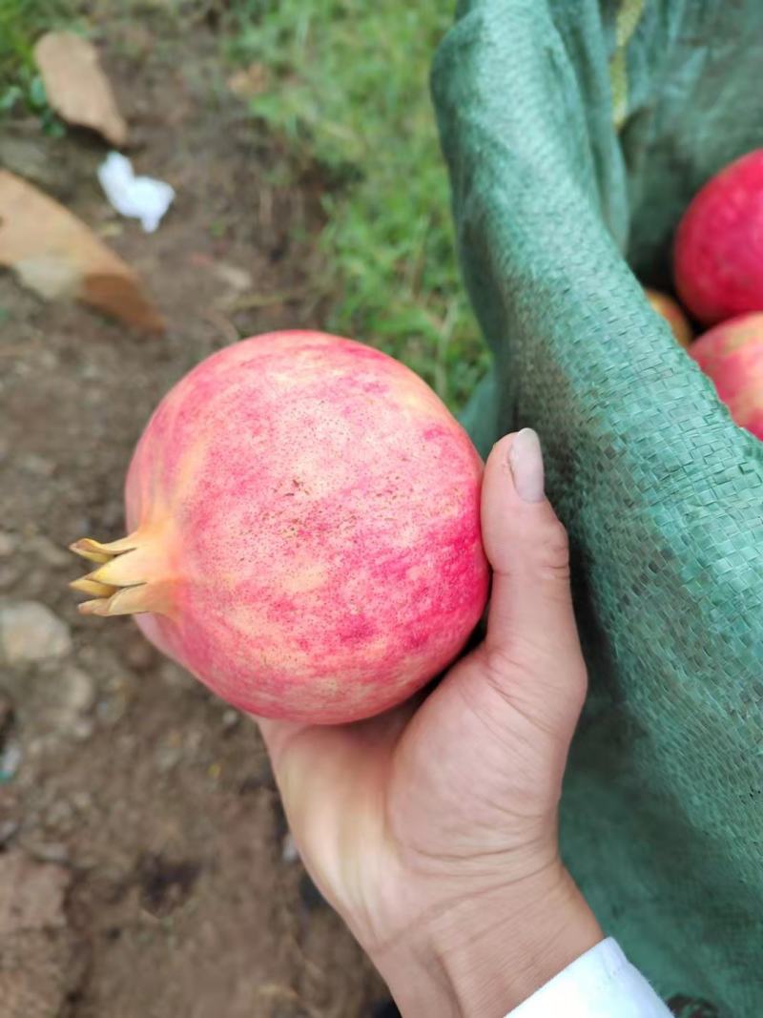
the pomegranate at (x=301, y=530) width, estimated ... 0.110 m
closer to camera (the pomegranate at (x=301, y=530) vs the rock at (x=78, y=85)) ... the pomegranate
true length of the rock at (x=78, y=85) ... 0.078 m
